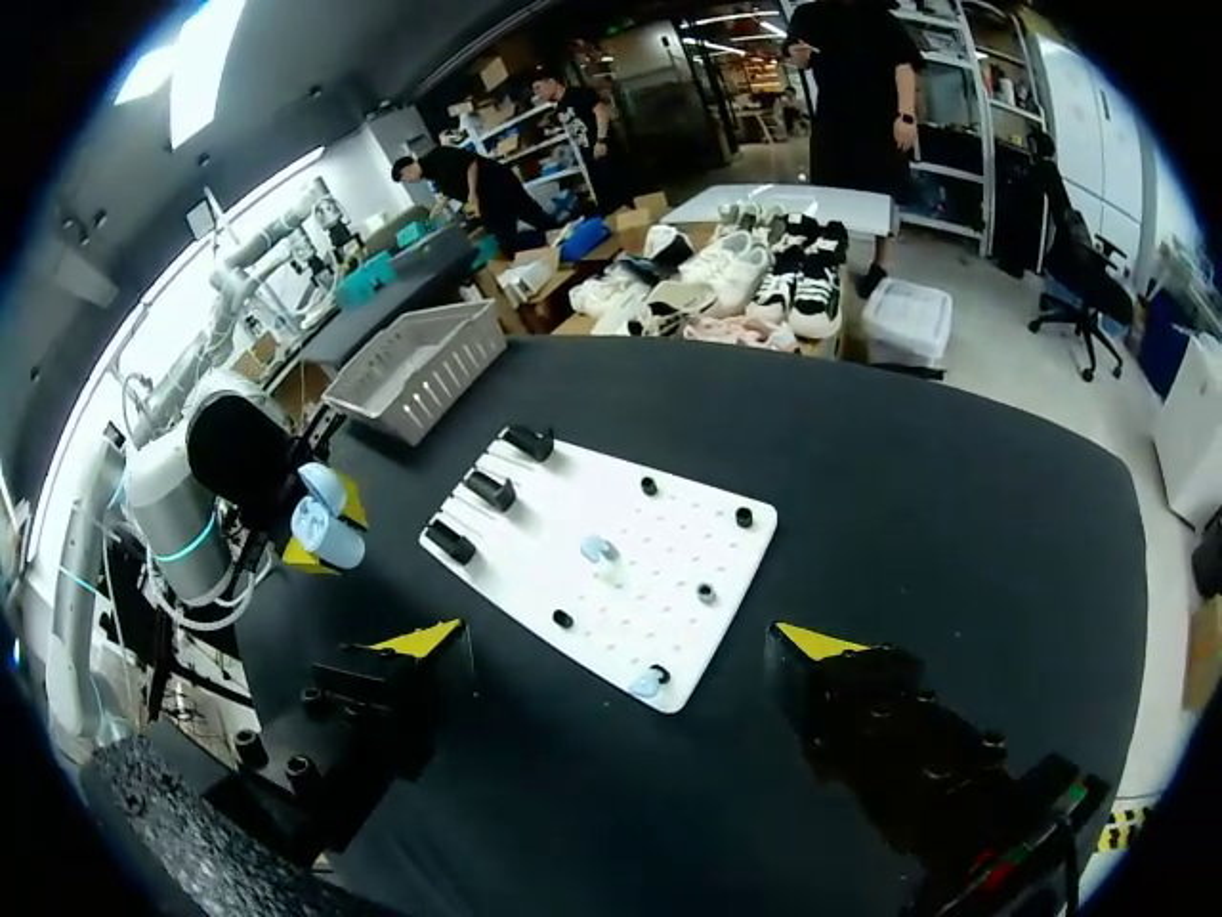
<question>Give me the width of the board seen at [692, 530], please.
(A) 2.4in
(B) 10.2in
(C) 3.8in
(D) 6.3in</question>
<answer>(D) 6.3in</answer>
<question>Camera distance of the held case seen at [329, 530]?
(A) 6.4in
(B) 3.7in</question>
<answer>(A) 6.4in</answer>
